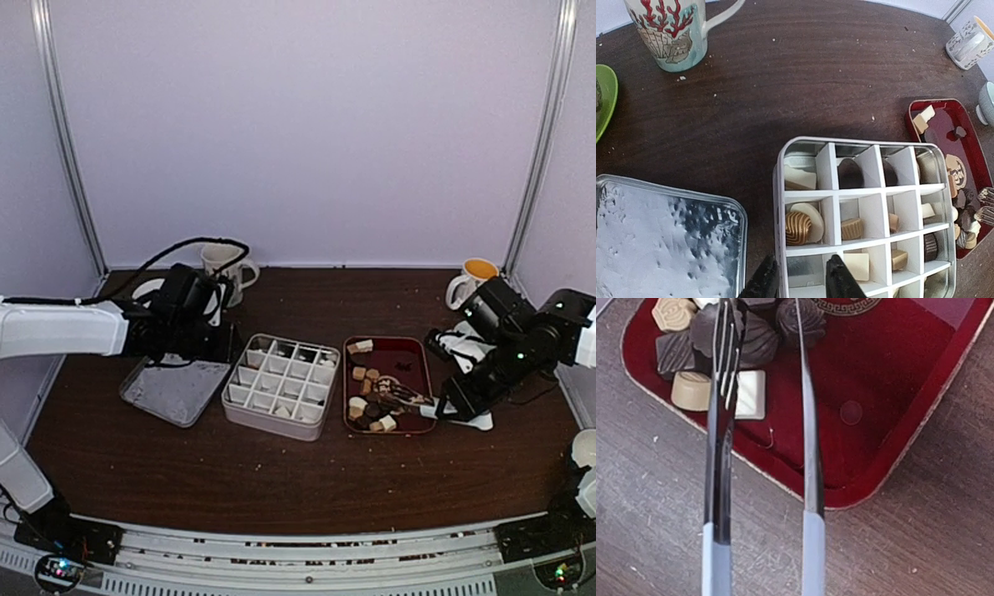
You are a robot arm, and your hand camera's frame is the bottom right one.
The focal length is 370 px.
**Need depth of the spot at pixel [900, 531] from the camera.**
The camera is 8.0 inches from the spot at pixel [900, 531].

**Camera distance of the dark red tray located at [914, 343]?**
Close to 7.8 inches.

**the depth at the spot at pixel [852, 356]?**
Roughly 7.9 inches from the viewpoint.

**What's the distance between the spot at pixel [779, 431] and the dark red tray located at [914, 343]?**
They're about 3.6 inches apart.

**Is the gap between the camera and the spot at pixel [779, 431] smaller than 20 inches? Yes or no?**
Yes.

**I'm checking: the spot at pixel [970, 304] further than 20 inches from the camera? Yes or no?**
No.

